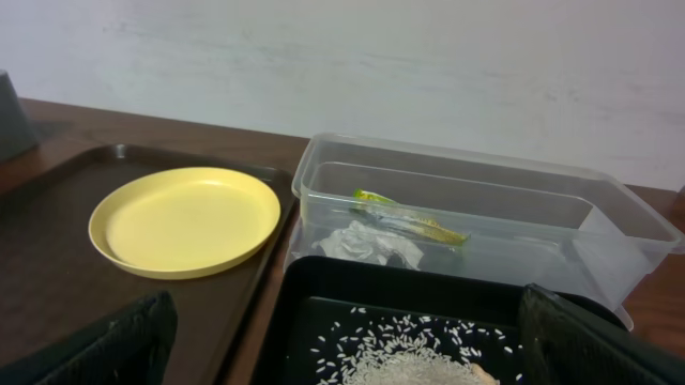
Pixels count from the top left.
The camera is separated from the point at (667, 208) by 21 inches.
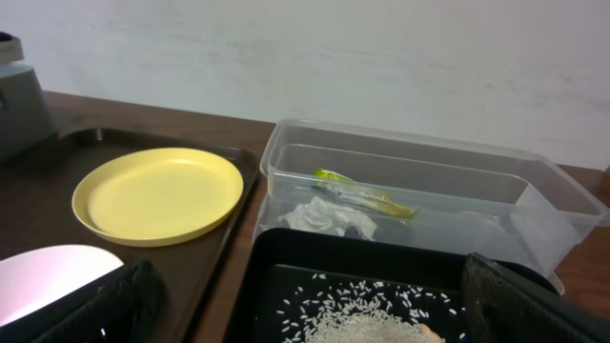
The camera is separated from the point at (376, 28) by 20 inches.
